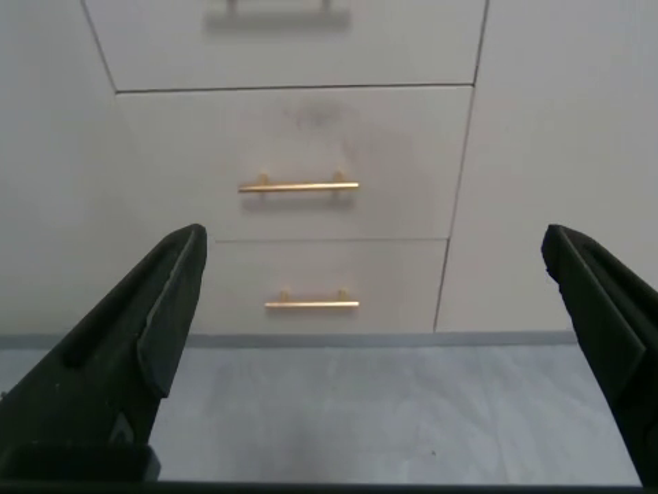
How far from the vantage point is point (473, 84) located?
0.462 m

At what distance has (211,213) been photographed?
23.38 inches

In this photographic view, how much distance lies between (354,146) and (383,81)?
3.21 inches

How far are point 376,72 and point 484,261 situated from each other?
0.327 m

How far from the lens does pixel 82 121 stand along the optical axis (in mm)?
506

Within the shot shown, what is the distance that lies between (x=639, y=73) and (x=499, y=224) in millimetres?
228

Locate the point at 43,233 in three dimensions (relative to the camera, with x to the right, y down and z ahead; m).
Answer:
(-0.398, -0.018, 0.636)

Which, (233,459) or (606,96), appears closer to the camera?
(606,96)

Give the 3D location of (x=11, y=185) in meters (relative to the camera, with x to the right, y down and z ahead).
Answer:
(-0.401, -0.077, 0.577)

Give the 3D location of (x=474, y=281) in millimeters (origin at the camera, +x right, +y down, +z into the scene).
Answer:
(223, 53, 674)

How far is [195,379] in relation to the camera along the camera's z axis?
29.96 inches

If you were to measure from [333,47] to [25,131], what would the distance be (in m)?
0.365

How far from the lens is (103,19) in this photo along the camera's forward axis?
42.9 cm

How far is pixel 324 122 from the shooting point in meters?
0.495

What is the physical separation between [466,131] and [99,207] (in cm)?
47.2

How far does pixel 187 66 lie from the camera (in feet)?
1.498

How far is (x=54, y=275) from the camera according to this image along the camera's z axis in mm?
697

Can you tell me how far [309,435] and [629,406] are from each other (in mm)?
655

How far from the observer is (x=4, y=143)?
0.532 m

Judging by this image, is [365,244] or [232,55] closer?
[232,55]

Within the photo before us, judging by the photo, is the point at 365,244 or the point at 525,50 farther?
the point at 365,244
